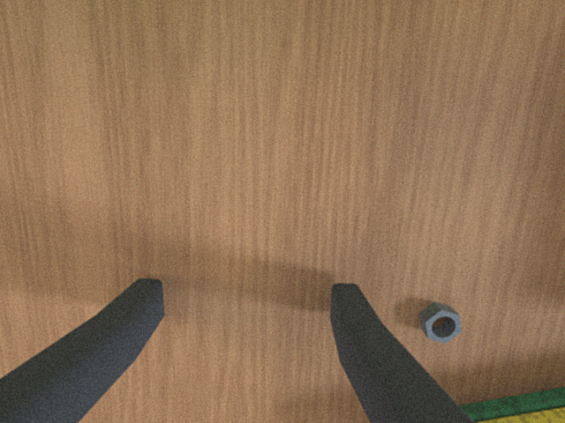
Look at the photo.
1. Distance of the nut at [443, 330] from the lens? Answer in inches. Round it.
Around 4 in
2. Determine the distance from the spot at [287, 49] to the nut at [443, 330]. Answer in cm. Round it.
Around 9 cm
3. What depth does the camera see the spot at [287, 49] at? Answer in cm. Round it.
Around 8 cm
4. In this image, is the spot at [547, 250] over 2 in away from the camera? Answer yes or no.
Yes
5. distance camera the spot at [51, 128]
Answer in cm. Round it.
Around 9 cm
